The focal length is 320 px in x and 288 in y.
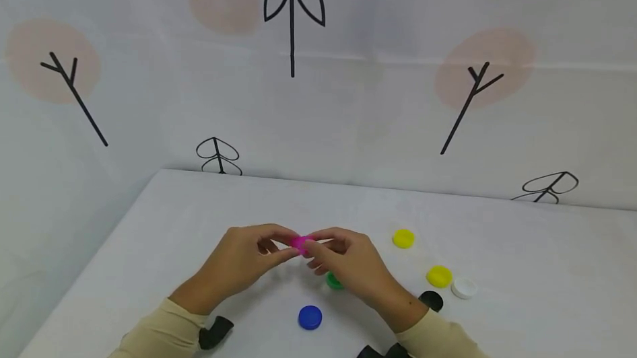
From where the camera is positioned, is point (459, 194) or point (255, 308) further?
point (459, 194)

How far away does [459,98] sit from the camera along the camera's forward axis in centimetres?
47.4

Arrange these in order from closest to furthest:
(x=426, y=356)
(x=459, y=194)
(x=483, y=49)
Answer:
1. (x=426, y=356)
2. (x=483, y=49)
3. (x=459, y=194)

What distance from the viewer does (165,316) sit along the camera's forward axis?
1.031 ft

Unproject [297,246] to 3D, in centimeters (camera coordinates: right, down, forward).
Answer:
(-2.9, 10.2, 42.7)

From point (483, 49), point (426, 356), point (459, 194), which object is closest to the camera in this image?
point (426, 356)

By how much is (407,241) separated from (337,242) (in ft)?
0.49

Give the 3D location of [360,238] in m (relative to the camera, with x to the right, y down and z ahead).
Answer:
(0.052, 0.085, 0.402)

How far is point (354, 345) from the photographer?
0.41 m

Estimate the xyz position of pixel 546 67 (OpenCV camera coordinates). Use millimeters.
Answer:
(294, -158, 439)

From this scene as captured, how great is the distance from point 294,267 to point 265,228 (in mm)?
133

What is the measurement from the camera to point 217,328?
0.38 metres

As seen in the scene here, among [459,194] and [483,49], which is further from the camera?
[459,194]

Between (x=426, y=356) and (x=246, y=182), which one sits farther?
(x=246, y=182)

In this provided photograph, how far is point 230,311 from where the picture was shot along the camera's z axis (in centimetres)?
42.6

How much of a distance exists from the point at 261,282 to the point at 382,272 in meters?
0.20

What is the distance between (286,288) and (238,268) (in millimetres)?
129

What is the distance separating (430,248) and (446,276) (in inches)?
2.08

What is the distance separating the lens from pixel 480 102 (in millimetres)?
481

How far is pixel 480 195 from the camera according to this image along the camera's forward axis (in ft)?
2.03

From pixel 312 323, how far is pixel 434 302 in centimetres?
17.1

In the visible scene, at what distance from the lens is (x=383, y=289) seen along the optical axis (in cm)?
35.1

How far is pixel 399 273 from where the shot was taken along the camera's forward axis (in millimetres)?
483
